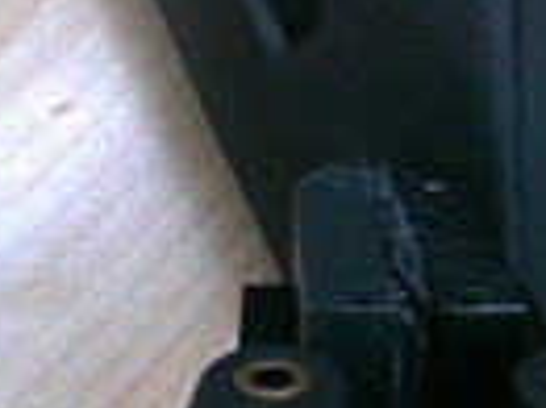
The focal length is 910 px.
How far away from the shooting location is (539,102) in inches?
5.97

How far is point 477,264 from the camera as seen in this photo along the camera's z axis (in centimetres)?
8.5

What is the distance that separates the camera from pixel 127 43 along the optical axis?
0.469 ft

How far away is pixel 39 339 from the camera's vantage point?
0.12 m

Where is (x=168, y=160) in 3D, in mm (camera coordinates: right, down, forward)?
(-16, -7, 138)

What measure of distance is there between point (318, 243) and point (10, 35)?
0.239 ft

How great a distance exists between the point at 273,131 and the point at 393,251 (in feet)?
0.11

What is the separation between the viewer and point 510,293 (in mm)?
81

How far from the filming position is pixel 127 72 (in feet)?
0.46

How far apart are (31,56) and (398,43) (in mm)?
63

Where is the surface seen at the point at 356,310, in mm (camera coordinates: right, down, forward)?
(7, 9, 80)

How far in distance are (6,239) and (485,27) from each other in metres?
0.07

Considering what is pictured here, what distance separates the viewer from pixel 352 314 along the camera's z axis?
0.08m

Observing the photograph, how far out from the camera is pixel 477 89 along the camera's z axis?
0.321 ft

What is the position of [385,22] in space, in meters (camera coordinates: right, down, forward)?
(0.013, -0.020, 0.102)

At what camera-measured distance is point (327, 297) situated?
8.2cm
